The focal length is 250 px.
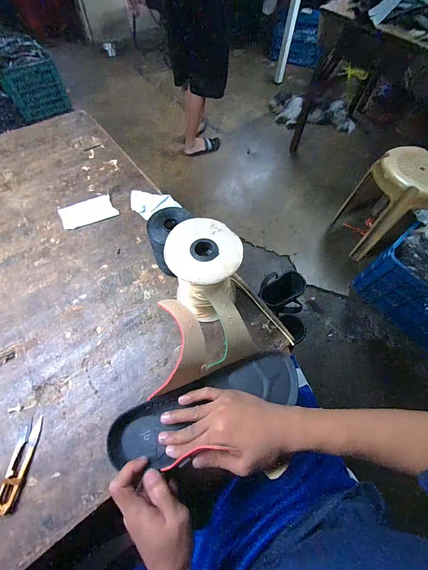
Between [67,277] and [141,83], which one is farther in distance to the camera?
[141,83]

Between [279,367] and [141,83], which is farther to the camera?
[141,83]

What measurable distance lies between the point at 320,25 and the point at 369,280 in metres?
1.242

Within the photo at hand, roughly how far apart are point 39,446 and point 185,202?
136.4 cm

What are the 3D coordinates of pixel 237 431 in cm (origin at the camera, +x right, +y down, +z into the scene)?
(2.8, 17.4, 29.6)

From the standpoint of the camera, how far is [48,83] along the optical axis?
5.464ft

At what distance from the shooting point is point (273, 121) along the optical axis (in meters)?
1.873

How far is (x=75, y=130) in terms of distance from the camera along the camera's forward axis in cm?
66.9

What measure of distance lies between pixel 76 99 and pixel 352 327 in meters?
2.620

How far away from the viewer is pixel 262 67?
2021 millimetres

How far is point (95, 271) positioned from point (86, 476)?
31.8 cm

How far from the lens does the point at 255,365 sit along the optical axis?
38.9cm

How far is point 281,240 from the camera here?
1377mm

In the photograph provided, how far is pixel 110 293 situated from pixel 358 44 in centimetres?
156.4

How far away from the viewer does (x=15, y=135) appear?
641 mm

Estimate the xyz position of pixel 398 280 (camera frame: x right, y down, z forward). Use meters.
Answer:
(0.781, -0.017, 1.061)

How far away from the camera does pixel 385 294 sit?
112.4 centimetres

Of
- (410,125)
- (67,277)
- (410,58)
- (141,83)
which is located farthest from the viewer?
(141,83)

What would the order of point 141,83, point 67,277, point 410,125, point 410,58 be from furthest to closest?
1. point 141,83
2. point 410,125
3. point 410,58
4. point 67,277

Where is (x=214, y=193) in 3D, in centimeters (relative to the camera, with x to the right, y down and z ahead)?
(0.4, -57.3, 157.0)

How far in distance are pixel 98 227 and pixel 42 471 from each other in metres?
0.413

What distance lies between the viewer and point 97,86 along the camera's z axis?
6.468ft

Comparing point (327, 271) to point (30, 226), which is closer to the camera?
point (30, 226)
